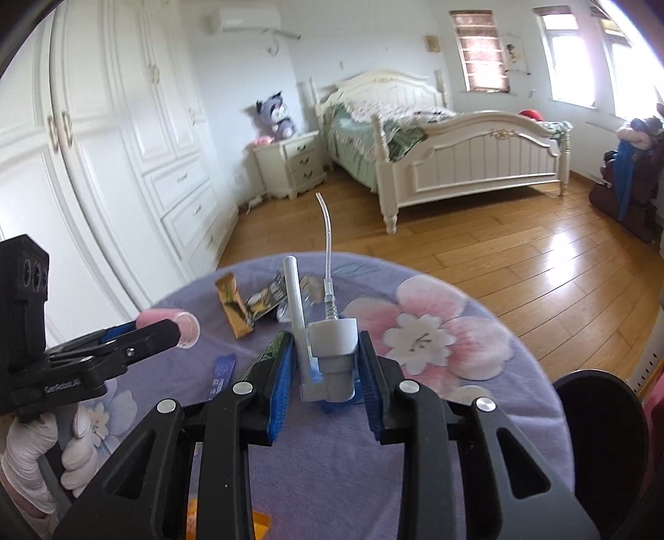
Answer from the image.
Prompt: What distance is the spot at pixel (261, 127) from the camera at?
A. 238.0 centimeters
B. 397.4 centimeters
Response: A

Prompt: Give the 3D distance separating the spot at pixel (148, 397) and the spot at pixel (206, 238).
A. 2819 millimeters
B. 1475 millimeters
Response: B

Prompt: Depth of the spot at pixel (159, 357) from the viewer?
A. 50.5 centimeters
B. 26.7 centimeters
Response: B

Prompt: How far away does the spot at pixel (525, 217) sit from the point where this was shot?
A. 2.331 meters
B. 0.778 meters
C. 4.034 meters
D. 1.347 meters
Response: D

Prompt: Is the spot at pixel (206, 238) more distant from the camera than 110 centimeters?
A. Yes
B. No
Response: A

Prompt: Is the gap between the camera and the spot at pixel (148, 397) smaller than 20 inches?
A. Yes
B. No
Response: A

